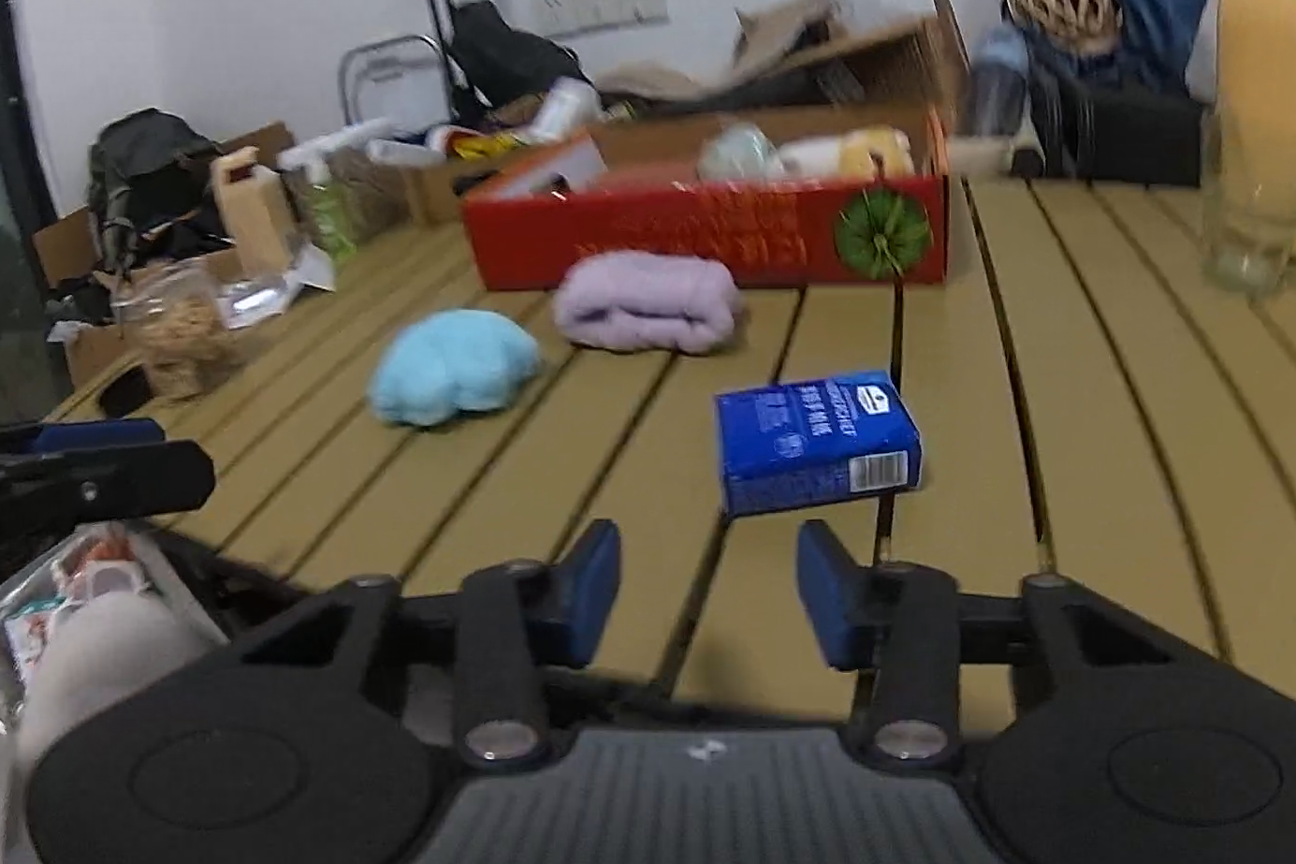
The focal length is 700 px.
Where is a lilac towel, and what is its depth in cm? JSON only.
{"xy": [617, 301], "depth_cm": 37.8}
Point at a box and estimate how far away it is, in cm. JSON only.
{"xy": [840, 437], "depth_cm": 24.9}
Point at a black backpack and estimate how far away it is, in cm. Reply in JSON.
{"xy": [149, 162], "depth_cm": 119.3}
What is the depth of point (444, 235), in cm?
65.9
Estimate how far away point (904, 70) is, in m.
0.719
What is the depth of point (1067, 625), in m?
0.077
